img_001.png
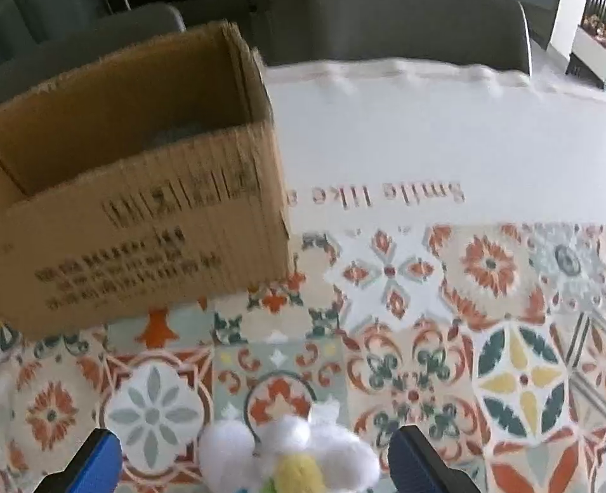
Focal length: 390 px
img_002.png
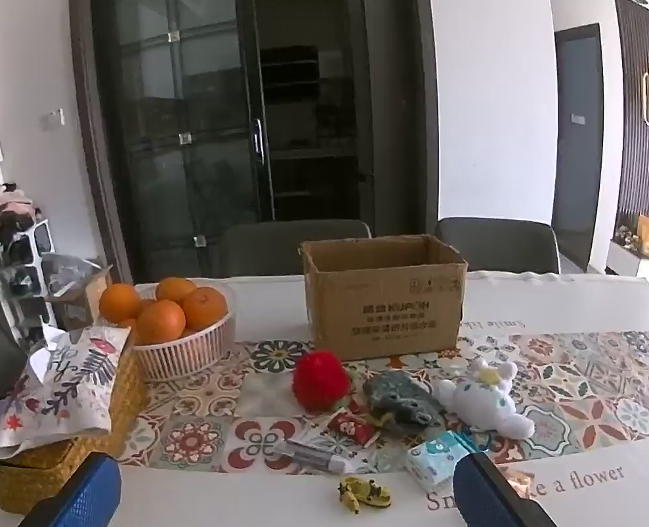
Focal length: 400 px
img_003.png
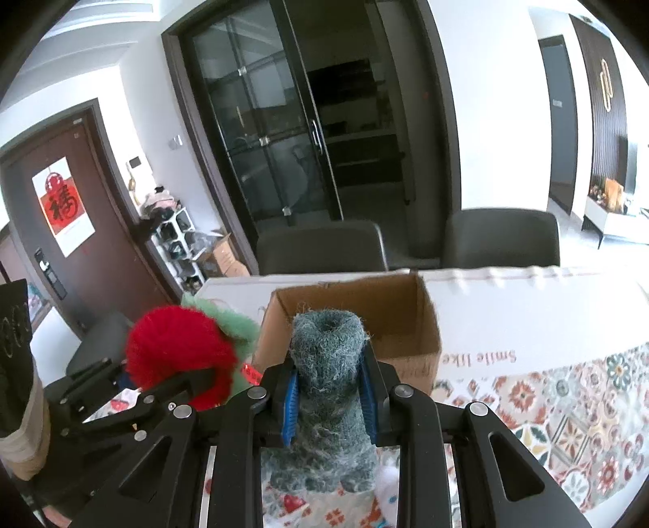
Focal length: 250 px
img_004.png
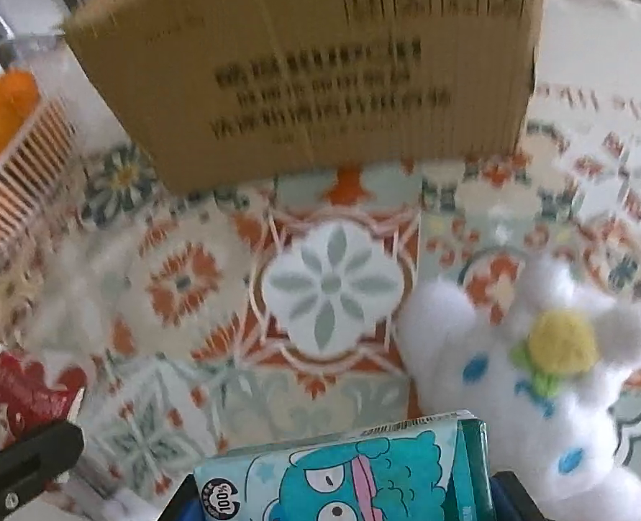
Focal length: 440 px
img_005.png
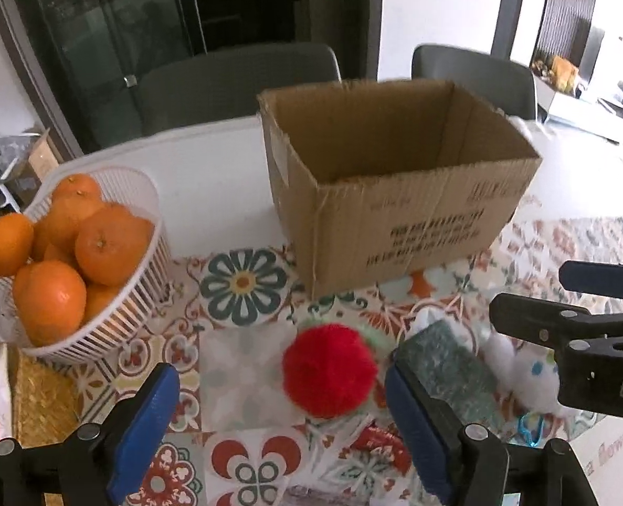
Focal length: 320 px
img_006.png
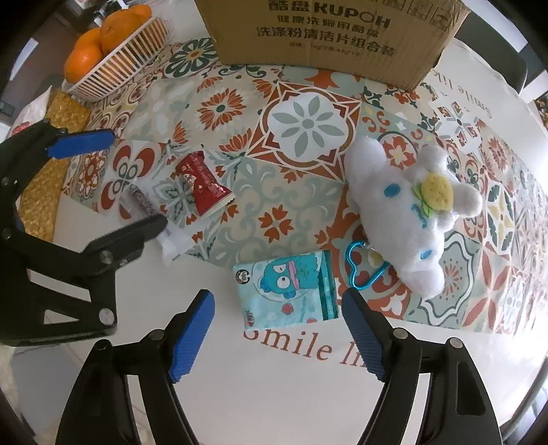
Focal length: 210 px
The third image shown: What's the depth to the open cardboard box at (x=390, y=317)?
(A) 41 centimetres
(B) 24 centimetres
(A) 41 centimetres
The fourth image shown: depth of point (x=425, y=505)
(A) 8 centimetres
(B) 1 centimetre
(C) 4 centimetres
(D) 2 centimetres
(A) 8 centimetres
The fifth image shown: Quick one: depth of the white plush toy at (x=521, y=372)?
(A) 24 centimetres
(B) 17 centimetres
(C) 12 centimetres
(A) 24 centimetres
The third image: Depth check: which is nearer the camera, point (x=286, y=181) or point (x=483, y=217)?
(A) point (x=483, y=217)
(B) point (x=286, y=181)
(A) point (x=483, y=217)
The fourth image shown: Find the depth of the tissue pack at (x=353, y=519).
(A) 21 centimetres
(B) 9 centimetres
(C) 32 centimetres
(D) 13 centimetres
(B) 9 centimetres
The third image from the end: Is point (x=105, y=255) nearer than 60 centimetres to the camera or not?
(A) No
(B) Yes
(B) Yes
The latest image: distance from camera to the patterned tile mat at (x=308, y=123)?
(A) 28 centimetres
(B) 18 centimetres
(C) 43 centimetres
(B) 18 centimetres
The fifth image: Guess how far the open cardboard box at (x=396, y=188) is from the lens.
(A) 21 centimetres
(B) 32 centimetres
(A) 21 centimetres
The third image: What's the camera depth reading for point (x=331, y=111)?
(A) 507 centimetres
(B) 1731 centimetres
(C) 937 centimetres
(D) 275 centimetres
(D) 275 centimetres
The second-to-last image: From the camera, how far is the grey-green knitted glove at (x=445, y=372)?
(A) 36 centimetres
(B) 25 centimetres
(B) 25 centimetres
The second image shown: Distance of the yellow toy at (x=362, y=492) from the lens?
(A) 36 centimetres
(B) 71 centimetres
(A) 36 centimetres
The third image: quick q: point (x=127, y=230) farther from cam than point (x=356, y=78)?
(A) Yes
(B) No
(B) No
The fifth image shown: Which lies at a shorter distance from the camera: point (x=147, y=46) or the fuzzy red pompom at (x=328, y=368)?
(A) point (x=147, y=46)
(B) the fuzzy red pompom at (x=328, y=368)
(B) the fuzzy red pompom at (x=328, y=368)
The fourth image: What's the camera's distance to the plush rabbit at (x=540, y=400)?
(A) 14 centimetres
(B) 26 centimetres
(A) 14 centimetres
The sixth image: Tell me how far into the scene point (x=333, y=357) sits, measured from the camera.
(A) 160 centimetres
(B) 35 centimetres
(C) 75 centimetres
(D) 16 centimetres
(D) 16 centimetres
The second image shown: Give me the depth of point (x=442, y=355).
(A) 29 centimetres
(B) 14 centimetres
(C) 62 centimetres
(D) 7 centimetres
(C) 62 centimetres
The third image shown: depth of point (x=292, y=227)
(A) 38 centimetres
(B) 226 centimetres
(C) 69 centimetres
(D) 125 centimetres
(C) 69 centimetres
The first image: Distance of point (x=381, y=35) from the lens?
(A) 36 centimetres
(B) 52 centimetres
(B) 52 centimetres
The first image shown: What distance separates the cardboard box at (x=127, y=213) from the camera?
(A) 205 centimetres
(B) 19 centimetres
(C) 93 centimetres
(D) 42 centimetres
(B) 19 centimetres
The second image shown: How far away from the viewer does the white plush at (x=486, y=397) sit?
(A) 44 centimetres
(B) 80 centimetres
(A) 44 centimetres
